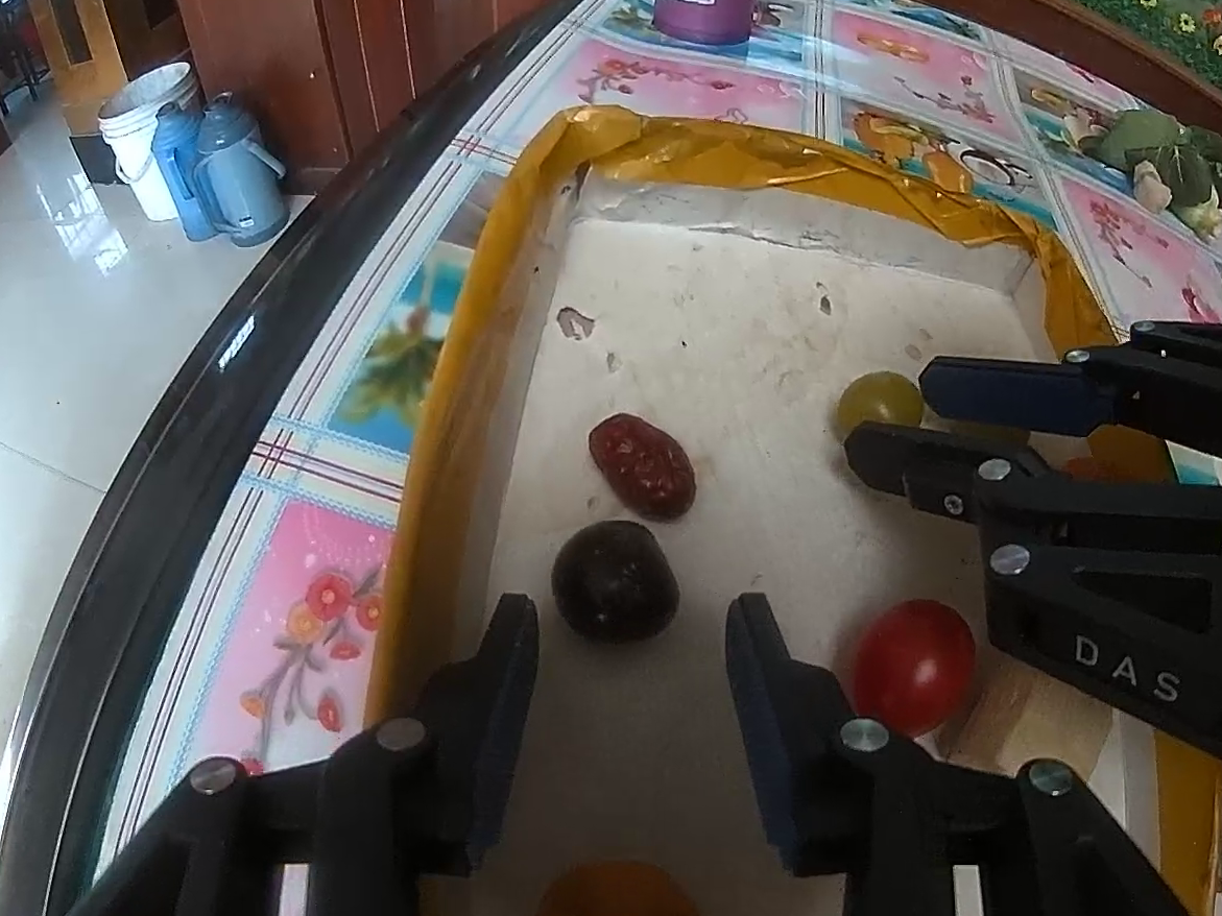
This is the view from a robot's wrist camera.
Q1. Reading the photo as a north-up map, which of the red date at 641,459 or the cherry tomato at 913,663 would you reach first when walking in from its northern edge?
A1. the red date

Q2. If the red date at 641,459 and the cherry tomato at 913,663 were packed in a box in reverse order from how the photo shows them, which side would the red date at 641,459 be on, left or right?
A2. right

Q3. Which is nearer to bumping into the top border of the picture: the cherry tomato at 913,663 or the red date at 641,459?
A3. the red date

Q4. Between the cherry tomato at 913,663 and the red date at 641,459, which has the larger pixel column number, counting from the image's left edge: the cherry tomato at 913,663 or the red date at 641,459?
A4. the cherry tomato

